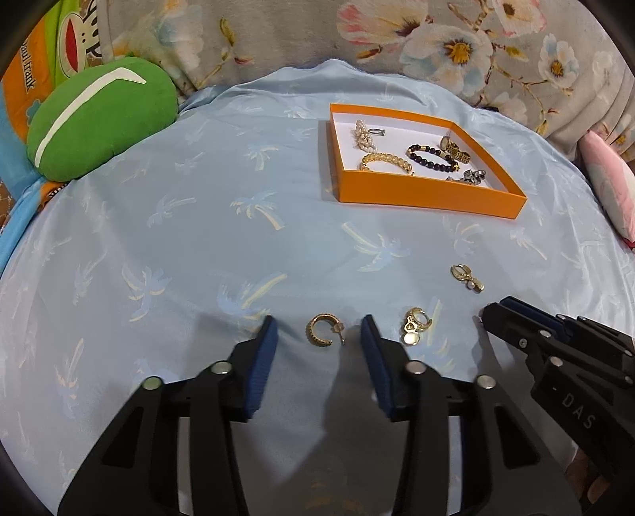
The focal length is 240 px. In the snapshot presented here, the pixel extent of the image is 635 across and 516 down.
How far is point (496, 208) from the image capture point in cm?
19.6

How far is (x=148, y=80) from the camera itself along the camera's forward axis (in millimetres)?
302

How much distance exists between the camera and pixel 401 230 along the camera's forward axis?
0.18 metres

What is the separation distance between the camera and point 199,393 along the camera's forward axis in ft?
0.20

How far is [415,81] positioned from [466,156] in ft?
0.73

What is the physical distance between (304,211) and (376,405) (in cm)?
14.6

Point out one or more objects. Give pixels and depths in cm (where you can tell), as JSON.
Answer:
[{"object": "green cushion", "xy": [99, 118]}, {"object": "drop earring", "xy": [415, 327], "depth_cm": 12.7}, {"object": "tray", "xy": [429, 195], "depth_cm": 19.1}, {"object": "gold hoop earring", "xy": [324, 335]}]

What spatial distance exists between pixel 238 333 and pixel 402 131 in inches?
13.81

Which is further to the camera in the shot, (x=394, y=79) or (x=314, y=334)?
(x=394, y=79)

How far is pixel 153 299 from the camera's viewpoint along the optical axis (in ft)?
0.43

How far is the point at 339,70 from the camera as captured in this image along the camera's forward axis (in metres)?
0.35

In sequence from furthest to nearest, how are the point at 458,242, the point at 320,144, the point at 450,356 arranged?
the point at 320,144
the point at 458,242
the point at 450,356

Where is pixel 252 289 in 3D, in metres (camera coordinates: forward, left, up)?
(0.144, 0.039, -0.019)

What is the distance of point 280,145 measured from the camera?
0.27 m

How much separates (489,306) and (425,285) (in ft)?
0.15

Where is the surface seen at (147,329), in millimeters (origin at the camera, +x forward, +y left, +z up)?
(119, 105, -44)

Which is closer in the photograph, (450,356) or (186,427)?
(186,427)

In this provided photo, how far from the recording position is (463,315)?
134 mm
